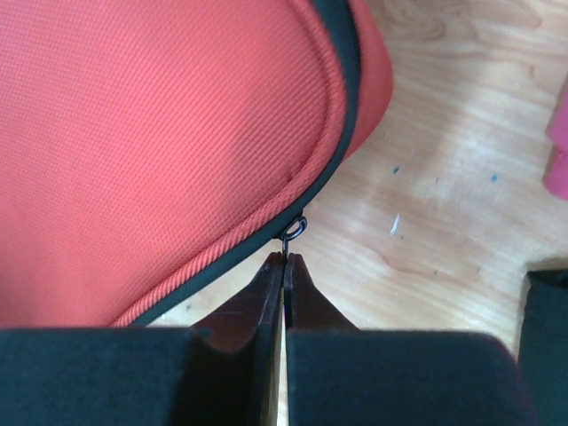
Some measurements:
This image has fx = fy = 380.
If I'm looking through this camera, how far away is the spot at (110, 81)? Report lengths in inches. Approximately 4.5 in.
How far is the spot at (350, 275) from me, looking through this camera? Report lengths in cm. That's 21.5 cm.
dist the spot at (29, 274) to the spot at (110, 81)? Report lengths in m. ~0.092 m
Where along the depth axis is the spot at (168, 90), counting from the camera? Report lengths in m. The camera is 0.108 m from the spot at (168, 90).
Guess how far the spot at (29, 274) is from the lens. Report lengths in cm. About 15.7 cm.
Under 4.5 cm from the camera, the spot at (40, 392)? yes
